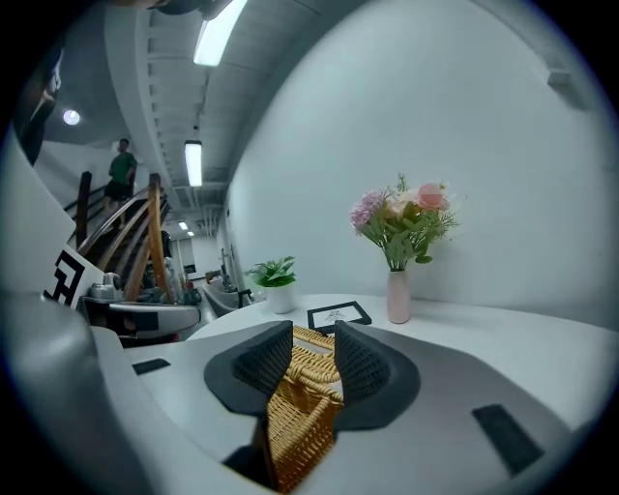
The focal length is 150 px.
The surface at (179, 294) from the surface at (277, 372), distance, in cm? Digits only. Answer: 353.9
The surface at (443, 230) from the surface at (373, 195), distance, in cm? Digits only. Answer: 16.9
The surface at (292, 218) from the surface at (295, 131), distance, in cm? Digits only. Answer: 51.2
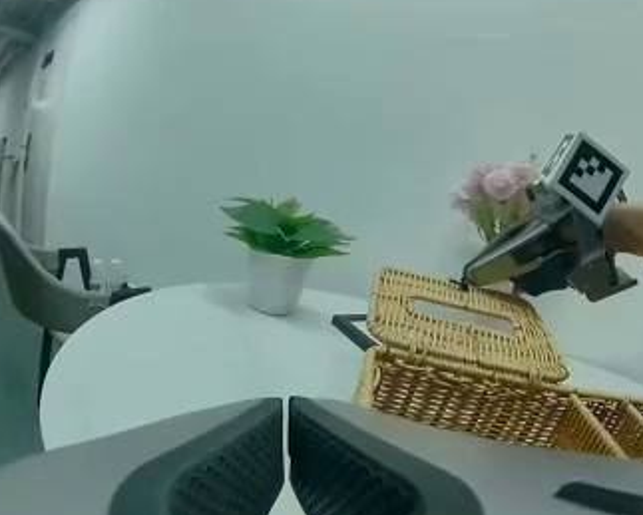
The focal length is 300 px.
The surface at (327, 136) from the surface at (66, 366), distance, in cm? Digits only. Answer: 67.5
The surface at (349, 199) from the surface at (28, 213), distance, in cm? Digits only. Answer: 288.1
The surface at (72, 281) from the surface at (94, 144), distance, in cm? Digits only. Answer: 77.9
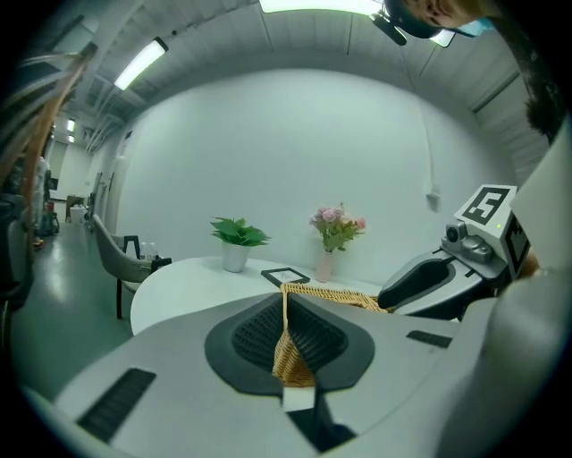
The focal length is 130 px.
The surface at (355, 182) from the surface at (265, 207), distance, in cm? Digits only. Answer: 48.6
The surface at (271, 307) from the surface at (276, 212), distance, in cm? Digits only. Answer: 63.2
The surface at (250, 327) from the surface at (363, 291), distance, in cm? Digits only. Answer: 60.6
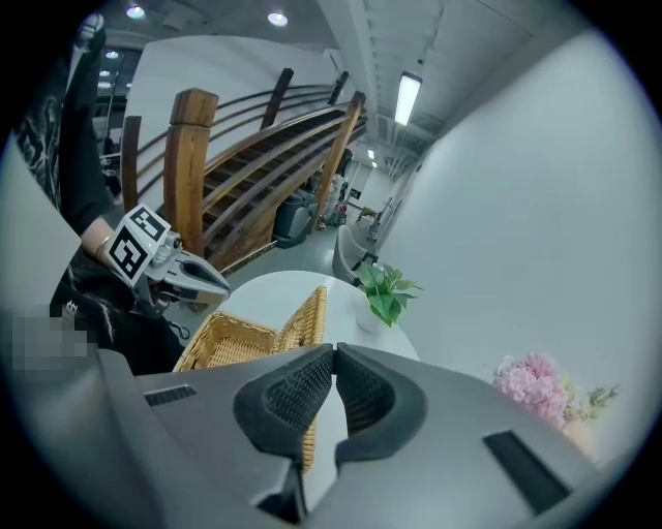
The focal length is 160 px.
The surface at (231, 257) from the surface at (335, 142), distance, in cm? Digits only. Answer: 222.1
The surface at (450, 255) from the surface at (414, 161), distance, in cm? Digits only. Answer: 391.9
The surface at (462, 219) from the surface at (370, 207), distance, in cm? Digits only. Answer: 379.4
